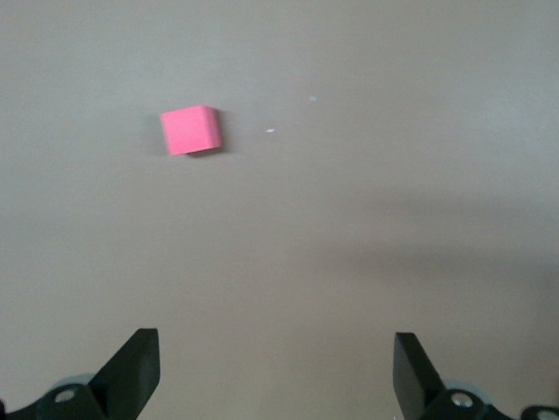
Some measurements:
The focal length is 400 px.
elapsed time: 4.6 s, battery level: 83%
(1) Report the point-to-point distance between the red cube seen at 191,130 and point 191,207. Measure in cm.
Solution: 13.4
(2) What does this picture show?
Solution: A pink block sits on a plain grayish surface, with the two black fingers of a gripper visible at the bottom edge.
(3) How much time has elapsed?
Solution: The elapsed time is 4.6 s.
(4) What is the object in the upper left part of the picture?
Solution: A pink block
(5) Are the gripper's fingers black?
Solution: Yes, they are black.
